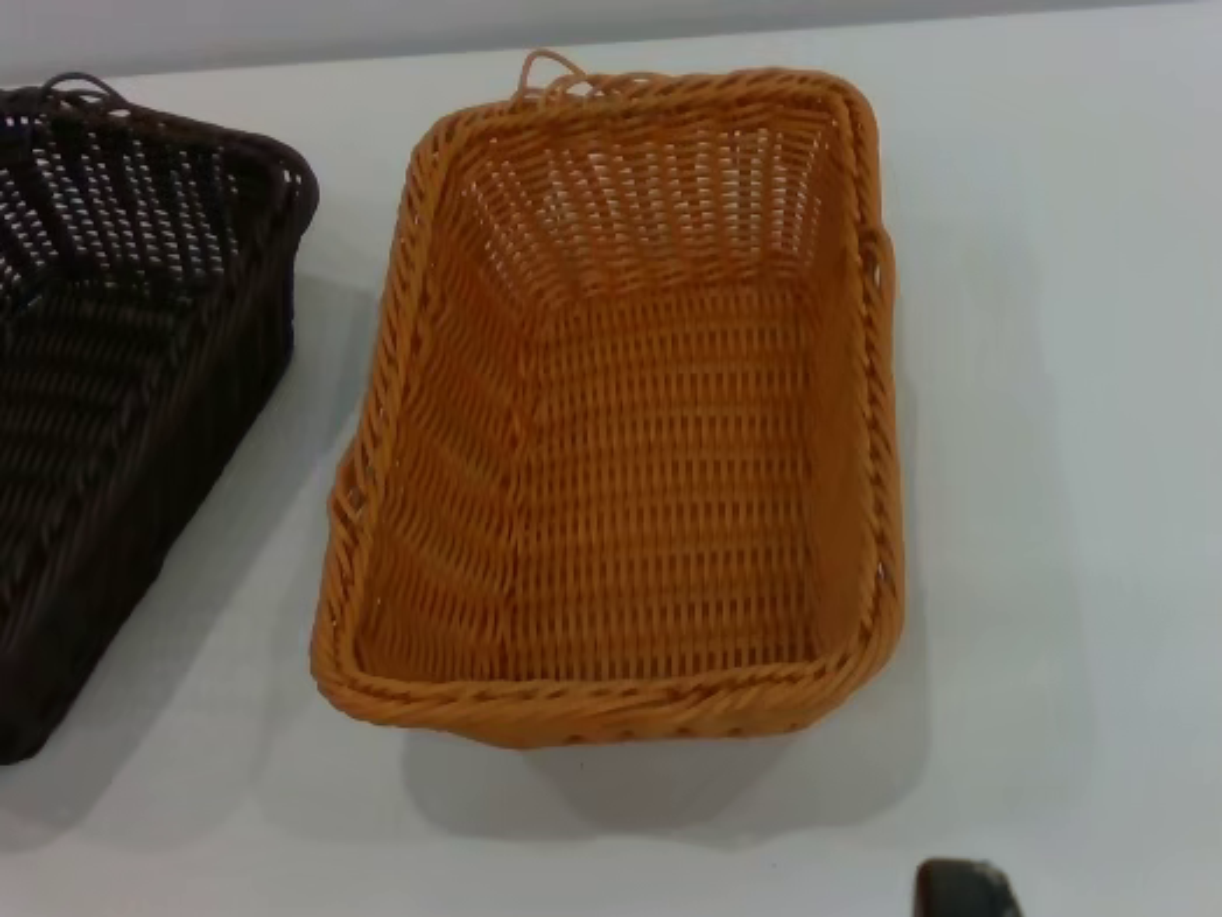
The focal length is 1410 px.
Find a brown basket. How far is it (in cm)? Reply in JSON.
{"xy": [619, 409], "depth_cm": 60.0}
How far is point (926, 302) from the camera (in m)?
0.615
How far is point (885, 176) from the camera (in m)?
0.658
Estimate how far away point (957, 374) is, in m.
0.592
